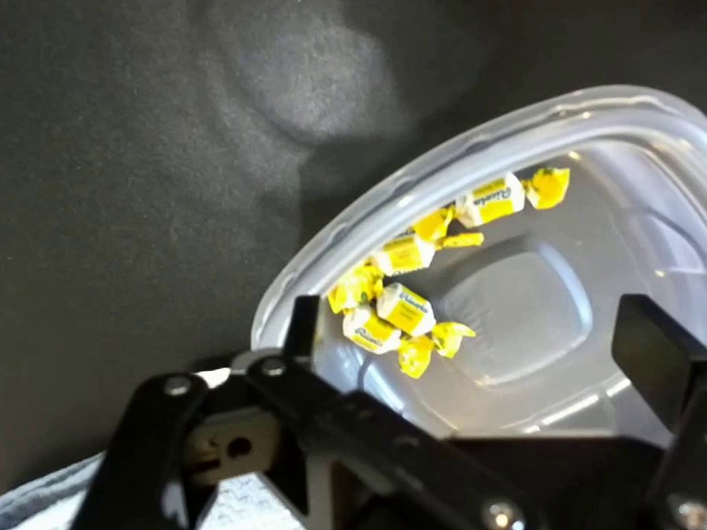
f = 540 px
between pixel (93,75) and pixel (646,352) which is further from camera pixel (93,75)
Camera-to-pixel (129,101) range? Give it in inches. around 8.1 in
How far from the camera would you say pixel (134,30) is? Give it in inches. around 7.7 in
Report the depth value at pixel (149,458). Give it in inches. around 3.5 in
